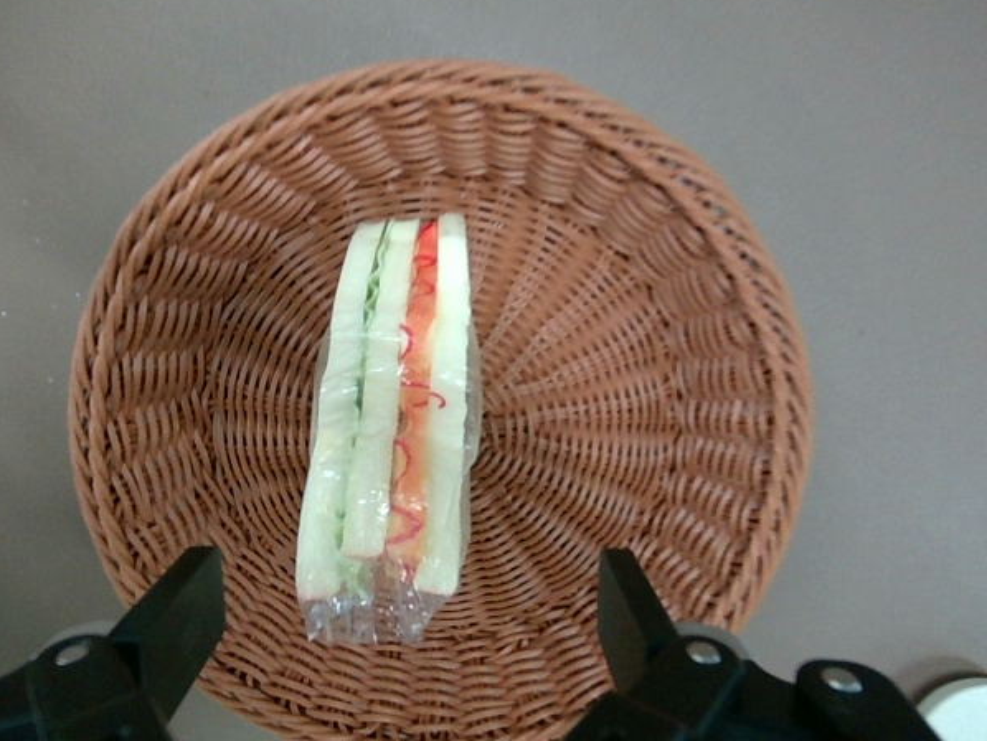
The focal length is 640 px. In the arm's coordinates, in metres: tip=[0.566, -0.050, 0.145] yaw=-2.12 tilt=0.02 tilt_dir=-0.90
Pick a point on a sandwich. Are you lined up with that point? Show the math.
Sandwich: pixel (395, 428)
Going straight down, the gripper lands at: (420, 519)
Offset right in the image ~ -0.008 m
Offset up in the image ~ 0.023 m
Image right, in the arm's axes = (cos(yaw), sin(yaw)) = (cos(-2.12), sin(-2.12)) = (-0.522, -0.853)
Image up, in the arm's axes = (-sin(yaw), cos(yaw)) = (0.853, -0.522)
Move = offset right * image right + offset up * image up = -0.008 * (-0.522, -0.853) + 0.023 * (0.853, -0.522) = (0.024, -0.005) m
Goal = tip + move = (0.566, -0.050) + (0.024, -0.005) = (0.590, -0.055) m
Length of the move = sqrt(0.024**2 + (-0.005)**2) = 0.025 m
Lined up (within 0.02 m)? 0.025 >= 0.02, so no
